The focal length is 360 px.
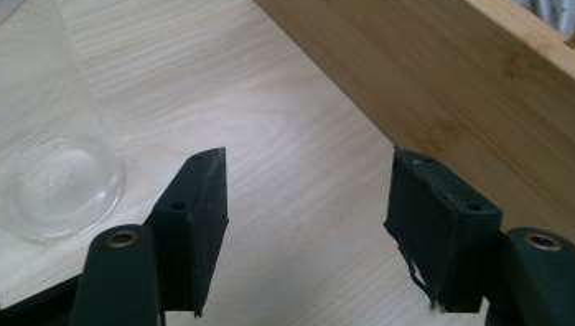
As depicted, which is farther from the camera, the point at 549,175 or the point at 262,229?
the point at 262,229

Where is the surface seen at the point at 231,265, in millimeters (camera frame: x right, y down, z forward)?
(-22, 39, 137)

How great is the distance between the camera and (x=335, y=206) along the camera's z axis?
0.152 metres

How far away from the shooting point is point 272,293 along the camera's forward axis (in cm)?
13.3

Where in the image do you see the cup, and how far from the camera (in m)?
[22, 127], 0.085 m

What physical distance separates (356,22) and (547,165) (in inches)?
3.48

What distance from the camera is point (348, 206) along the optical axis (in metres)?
0.153

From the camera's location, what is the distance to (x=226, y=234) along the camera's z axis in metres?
0.142

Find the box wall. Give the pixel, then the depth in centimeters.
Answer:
(458, 68), 12.1 centimeters

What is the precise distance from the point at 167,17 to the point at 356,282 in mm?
173

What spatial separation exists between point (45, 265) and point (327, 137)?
0.413 feet

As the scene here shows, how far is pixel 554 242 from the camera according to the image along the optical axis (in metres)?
0.068

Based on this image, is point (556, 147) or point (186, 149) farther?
point (186, 149)

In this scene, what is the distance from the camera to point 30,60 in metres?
0.076

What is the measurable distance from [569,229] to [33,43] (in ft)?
0.523

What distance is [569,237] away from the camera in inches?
4.68

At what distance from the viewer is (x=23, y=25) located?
0.070 m

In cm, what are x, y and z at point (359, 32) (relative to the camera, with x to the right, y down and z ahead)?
(3.1, -5.6, 15.2)

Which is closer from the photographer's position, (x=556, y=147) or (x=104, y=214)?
(x=556, y=147)
